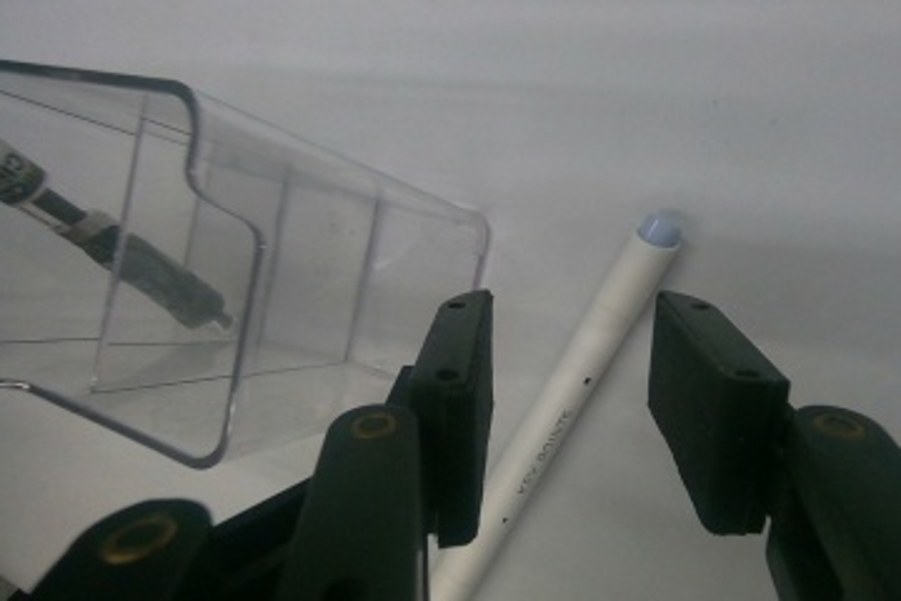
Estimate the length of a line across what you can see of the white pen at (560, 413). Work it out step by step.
True size ~ 1.3 cm
Edge pixels: (536, 399), (575, 422)
Size in the image = sqrt((575 - 536)**2 + (422 - 399)**2) = 45 px
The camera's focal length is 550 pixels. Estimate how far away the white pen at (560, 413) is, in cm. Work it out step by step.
Distance from the camera = focal length * true size / size in the image = 550 * 1.3 / 45 = 15.9 cm
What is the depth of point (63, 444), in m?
0.24
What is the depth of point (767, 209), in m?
0.14
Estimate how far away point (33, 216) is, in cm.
13.2
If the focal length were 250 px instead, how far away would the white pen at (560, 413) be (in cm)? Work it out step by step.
Distance from the camera = focal length * true size / size in the image = 250 * 1.3 / 45 = 7.2 cm
